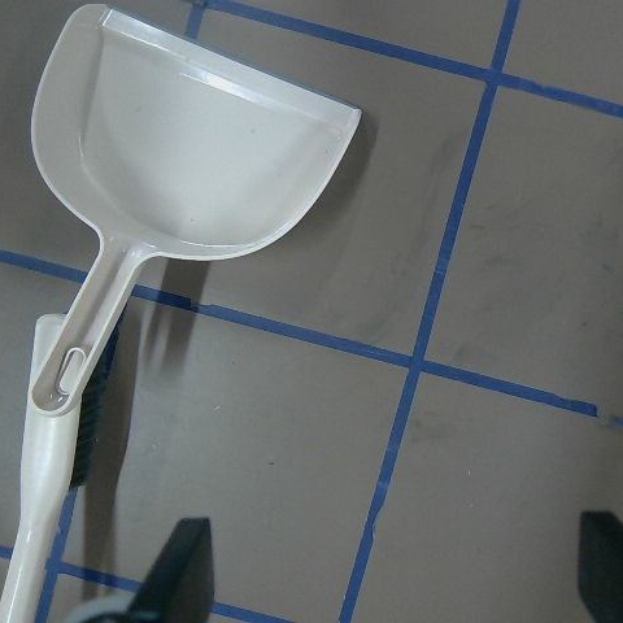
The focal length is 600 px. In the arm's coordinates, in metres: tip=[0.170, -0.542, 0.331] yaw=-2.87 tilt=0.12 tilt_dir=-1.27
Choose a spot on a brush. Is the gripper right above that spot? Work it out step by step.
Brush: at (59, 444)
Spot straight below the gripper: (367, 392)
Error right in the picture: about -0.227 m
Error up in the picture: about -0.029 m
Picture right, in the arm's axes = (cos(yaw), sin(yaw)) = (cos(-2.87), sin(-2.87)) = (-0.963, -0.268)
Picture up, in the arm's axes = (-sin(yaw), cos(yaw)) = (0.268, -0.963)
Move = error right * picture right + error up * picture up = -0.227 * (-0.963, -0.268) + (-0.029) * (0.268, -0.963) = (0.211, 0.089) m
Goal = tip + move = (0.170, -0.542) + (0.211, 0.089) = (0.381, -0.453) m
Distance to move = sqrt(0.211^2 + 0.089^2) = 0.229 m
Lined up (within 0.02 m)? 0.229 >= 0.02, so no
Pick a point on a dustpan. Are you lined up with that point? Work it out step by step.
Dustpan: at (188, 155)
Spot straight below the gripper: (367, 392)
Error right in the picture: about -0.140 m
Error up in the picture: about 0.193 m
Picture right, in the arm's axes = (cos(yaw), sin(yaw)) = (cos(-2.87), sin(-2.87)) = (-0.963, -0.268)
Picture up, in the arm's axes = (-sin(yaw), cos(yaw)) = (0.268, -0.963)
Move = error right * picture right + error up * picture up = -0.140 * (-0.963, -0.268) + 0.193 * (0.268, -0.963) = (0.187, -0.148) m
Goal = tip + move = (0.170, -0.542) + (0.187, -0.148) = (0.357, -0.690) m
Distance to move = sqrt(0.187^2 + (-0.148)^2) = 0.238 m
Lined up (within 0.02 m)? 0.238 >= 0.02, so no
